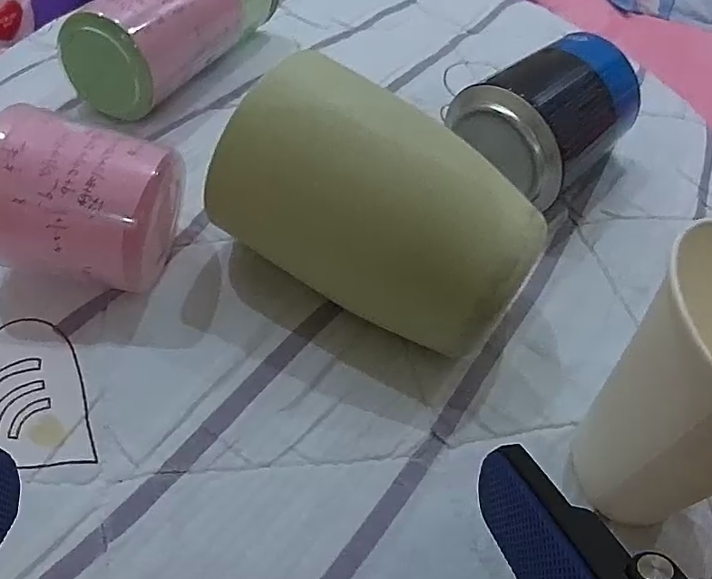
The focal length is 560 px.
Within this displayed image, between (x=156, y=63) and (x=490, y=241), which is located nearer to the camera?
(x=490, y=241)

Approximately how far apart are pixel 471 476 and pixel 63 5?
0.84 m

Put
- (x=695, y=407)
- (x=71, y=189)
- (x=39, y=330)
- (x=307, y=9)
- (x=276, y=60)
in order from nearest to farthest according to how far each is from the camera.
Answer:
(x=695, y=407) < (x=71, y=189) < (x=39, y=330) < (x=276, y=60) < (x=307, y=9)

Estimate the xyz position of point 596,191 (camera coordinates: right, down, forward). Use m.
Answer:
(0.131, -0.051, 0.279)

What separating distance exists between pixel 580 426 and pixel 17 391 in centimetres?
20.0

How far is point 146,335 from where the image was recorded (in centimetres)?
19.0

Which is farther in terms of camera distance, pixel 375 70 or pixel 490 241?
pixel 375 70

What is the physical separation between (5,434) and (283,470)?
0.309 feet

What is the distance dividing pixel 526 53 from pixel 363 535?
0.34 meters

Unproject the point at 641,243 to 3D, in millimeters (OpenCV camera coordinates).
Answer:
(147, -22, 258)

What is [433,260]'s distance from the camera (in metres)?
0.17

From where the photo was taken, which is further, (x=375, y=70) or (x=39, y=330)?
(x=375, y=70)

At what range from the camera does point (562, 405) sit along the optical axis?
19.7 cm

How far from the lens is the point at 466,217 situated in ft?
0.55

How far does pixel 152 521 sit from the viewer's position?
5.88 inches

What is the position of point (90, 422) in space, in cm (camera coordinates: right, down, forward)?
(-8.6, 4.4, 16.5)

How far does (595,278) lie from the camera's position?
0.786ft

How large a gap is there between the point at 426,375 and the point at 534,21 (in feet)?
1.15

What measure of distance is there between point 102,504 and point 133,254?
0.08 m

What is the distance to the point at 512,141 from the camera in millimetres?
229

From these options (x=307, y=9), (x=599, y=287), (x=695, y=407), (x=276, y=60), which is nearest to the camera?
(x=695, y=407)

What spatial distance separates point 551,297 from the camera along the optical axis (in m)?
0.23

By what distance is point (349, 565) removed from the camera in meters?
0.15
